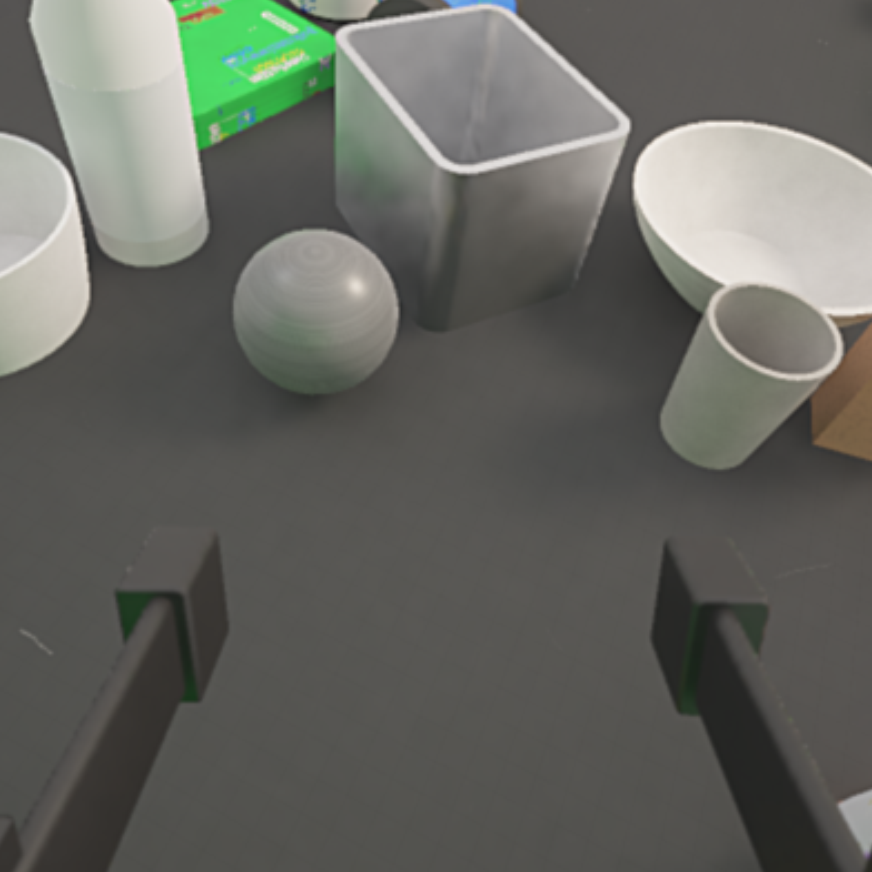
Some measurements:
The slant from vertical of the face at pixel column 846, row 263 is 40 degrees.
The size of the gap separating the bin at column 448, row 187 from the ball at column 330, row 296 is 19 millimeters.
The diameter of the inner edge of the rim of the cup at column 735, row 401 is 46 millimeters.
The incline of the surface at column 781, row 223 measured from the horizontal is 47 degrees.
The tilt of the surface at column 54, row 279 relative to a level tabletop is 84 degrees.
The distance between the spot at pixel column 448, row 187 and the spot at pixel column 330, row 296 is 64 millimeters.
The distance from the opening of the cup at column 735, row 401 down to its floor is 57 millimeters.
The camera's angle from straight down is 35 degrees.
